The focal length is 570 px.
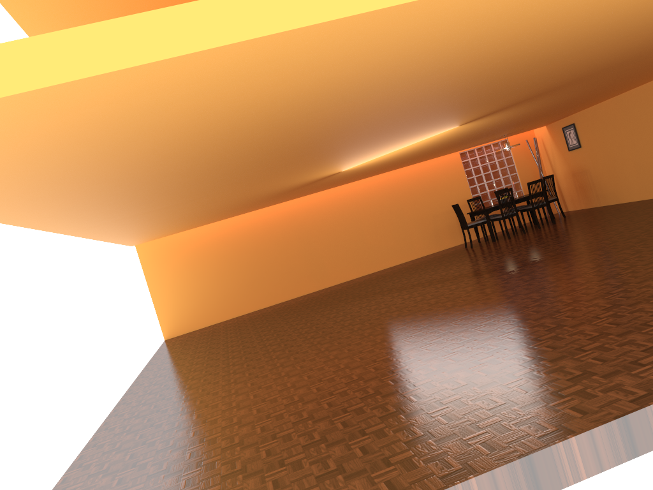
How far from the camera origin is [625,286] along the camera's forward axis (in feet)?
13.3

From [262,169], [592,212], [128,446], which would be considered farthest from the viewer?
[592,212]

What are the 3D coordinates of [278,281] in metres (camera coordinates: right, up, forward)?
(-0.87, -0.67, 10.33)

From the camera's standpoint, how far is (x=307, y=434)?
9.89ft

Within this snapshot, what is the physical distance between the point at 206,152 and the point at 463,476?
246cm

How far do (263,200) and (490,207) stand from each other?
3.98 meters

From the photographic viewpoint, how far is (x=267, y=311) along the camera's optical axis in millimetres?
9641

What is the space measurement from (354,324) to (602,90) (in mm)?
4674

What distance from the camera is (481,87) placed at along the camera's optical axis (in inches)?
170

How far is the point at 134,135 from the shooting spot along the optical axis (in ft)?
8.90

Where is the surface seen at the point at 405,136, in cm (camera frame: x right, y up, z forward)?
(83, 114, 591)

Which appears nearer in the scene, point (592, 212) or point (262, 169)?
point (262, 169)

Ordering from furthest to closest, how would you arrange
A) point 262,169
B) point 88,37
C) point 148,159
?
point 262,169, point 148,159, point 88,37

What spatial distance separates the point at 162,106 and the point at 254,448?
1.83 meters

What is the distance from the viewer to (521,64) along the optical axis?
3911mm

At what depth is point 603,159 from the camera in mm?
9671

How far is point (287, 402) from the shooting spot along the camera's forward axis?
147 inches

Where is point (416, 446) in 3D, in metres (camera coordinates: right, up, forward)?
(0.39, -0.87, 2.45)

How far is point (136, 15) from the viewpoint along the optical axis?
6.17ft

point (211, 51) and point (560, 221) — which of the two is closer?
point (211, 51)

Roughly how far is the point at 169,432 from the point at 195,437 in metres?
0.40

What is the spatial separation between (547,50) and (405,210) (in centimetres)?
714

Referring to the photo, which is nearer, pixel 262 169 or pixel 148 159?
pixel 148 159
